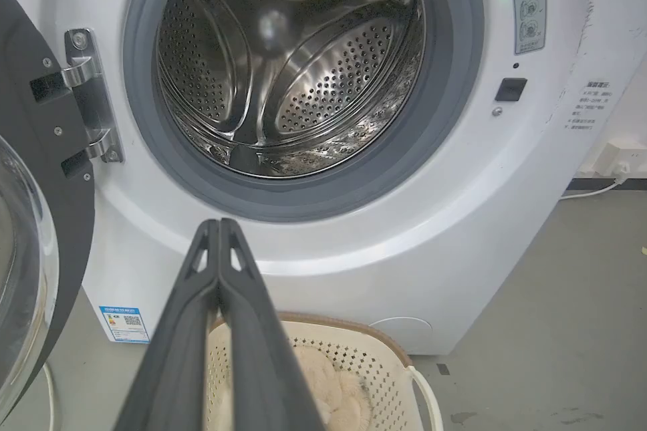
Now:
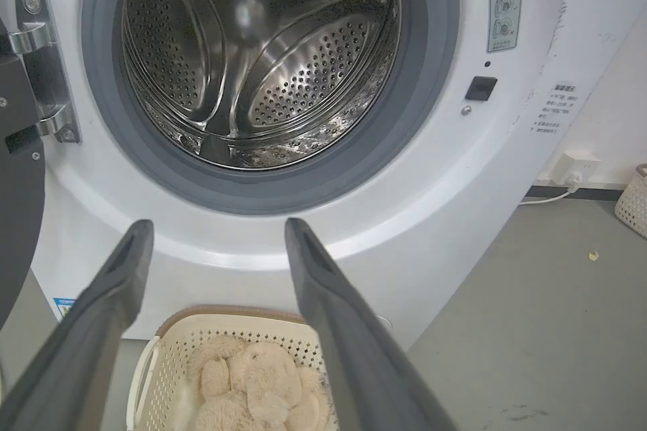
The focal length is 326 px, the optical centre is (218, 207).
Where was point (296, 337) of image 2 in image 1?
[334, 341]
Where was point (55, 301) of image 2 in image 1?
[102, 310]
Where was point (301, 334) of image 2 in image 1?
[339, 338]
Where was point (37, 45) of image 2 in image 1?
[85, 78]
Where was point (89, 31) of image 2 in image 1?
[131, 60]
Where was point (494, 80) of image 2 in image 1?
[524, 81]
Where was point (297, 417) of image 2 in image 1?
[338, 420]
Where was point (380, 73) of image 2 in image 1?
[407, 74]
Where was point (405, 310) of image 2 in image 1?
[444, 312]
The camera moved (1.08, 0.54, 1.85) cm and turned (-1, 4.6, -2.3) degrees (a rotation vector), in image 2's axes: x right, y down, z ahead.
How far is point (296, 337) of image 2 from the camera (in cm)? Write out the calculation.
Match in image 1: (334, 341)
Lens distortion: small
With the camera's turn undone = (334, 341) rotated by (1, -4.6, 2.3) degrees = (299, 335)
Parallax in x = 299 - 296 = 3 px, too small to triangulate
Estimated depth ≈ 49.0 cm
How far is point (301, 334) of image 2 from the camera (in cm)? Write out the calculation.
Match in image 1: (339, 338)
Lens distortion: small
With the camera's turn undone = (339, 338) rotated by (1, -4.6, 2.3) degrees = (304, 332)
Parallax in x = 304 - 301 = 3 px, too small to triangulate
Estimated depth ≈ 48.4 cm
